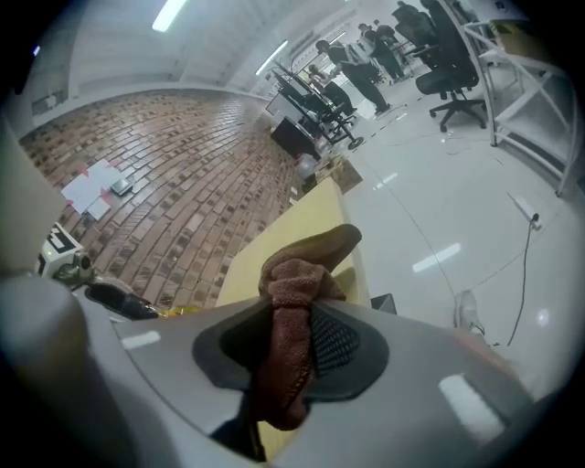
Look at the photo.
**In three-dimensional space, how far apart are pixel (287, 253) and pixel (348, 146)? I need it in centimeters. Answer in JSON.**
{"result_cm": 244.6}

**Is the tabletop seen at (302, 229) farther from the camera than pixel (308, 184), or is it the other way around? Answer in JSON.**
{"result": "pixel (308, 184)"}

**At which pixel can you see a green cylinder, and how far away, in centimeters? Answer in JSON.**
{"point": null, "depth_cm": null}

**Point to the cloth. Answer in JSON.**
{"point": [297, 275]}

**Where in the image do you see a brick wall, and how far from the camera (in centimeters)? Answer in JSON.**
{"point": [184, 175], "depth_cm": 68.8}

